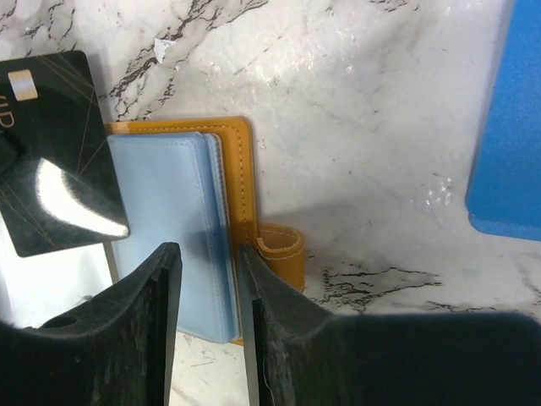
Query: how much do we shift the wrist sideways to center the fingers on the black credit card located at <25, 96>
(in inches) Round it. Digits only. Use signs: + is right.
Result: -3
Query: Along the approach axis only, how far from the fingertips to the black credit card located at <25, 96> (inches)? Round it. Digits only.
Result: 2
